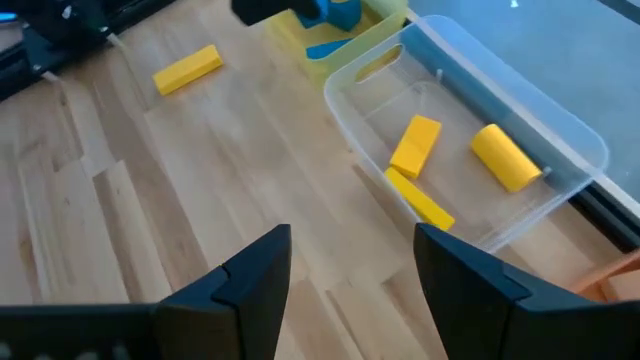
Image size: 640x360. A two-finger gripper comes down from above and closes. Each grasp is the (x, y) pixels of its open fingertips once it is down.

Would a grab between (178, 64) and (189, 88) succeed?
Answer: Yes

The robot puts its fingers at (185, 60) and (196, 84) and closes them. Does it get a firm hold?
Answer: Yes

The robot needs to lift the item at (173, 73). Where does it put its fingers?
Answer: [[186, 53], [193, 94]]

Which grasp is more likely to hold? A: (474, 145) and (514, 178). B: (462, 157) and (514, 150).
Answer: B

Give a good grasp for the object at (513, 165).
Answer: [[459, 146], [527, 197]]

